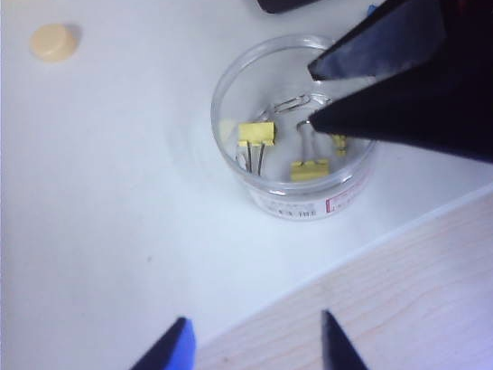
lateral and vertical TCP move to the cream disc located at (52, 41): 8 inches to the left and 0 inches up.
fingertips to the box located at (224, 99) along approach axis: 7 inches.
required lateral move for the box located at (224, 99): Left.
